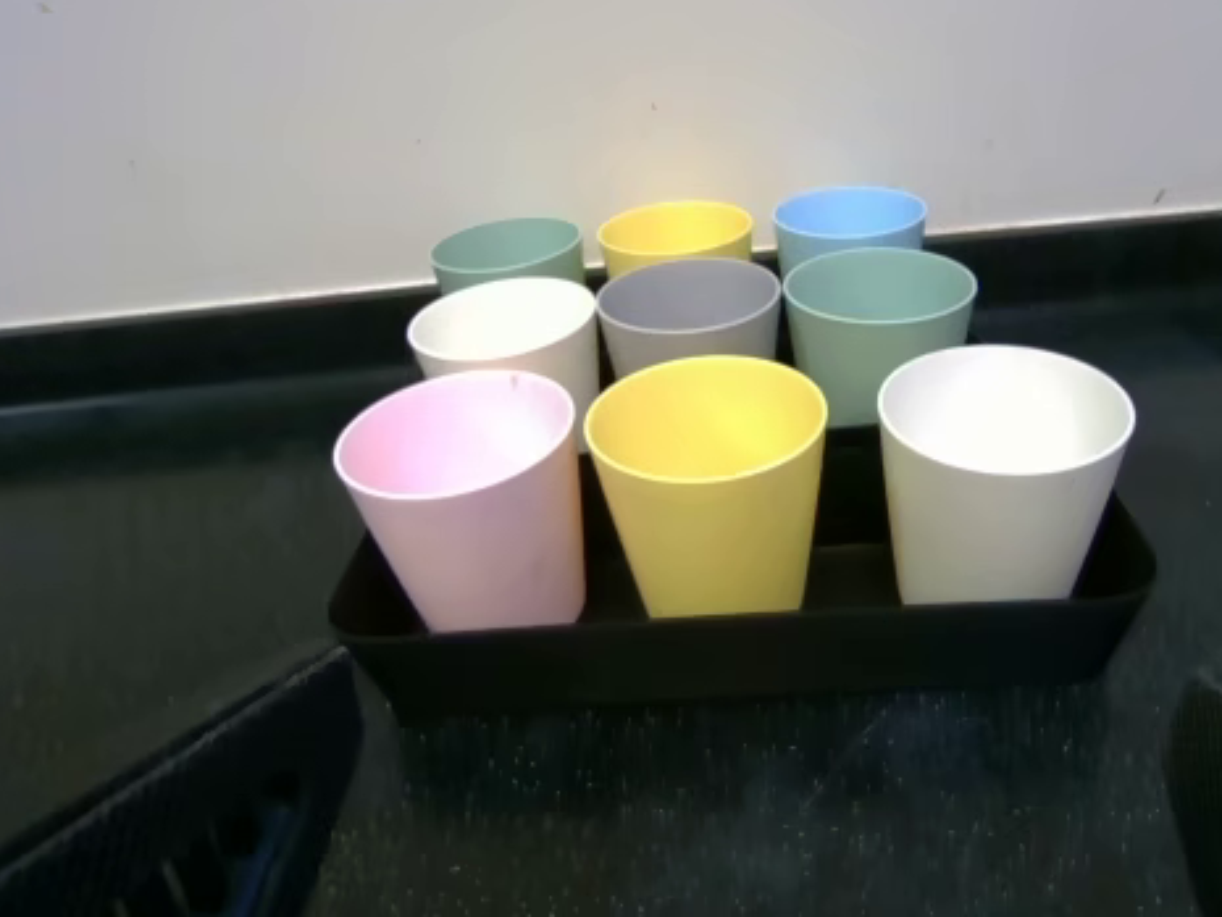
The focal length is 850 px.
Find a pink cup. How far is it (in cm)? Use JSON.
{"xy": [453, 455], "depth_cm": 31.2}
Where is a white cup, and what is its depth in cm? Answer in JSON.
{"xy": [1007, 419], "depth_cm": 28.8}
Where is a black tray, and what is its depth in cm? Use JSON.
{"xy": [860, 642], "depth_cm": 26.7}
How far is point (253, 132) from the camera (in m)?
0.436
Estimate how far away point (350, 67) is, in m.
0.422
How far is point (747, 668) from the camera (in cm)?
27.4
